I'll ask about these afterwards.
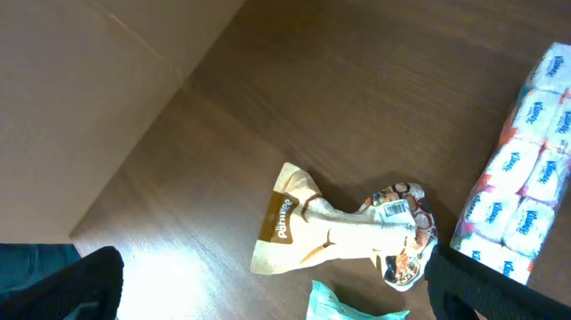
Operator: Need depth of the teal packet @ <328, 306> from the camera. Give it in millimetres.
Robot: 335 millimeters.
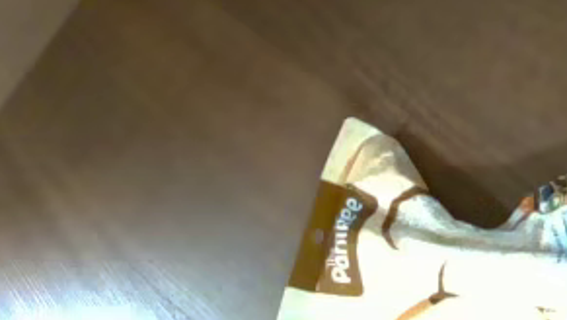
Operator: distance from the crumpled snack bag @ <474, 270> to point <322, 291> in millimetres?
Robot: 94 millimeters.
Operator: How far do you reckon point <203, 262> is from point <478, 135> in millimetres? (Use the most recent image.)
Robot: 214 millimeters.
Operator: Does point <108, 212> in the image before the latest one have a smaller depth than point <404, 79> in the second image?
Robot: Nope.
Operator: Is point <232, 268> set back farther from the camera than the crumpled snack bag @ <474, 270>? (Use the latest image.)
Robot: Yep.
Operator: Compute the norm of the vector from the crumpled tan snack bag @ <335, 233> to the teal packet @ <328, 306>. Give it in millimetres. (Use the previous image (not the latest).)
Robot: 85 millimeters.
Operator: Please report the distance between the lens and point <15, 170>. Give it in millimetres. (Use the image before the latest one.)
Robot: 438 millimeters.
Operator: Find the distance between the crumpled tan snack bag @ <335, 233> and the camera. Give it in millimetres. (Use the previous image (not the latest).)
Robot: 354 millimeters.
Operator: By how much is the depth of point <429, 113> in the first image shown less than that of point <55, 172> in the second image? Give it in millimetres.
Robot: 161 millimeters.
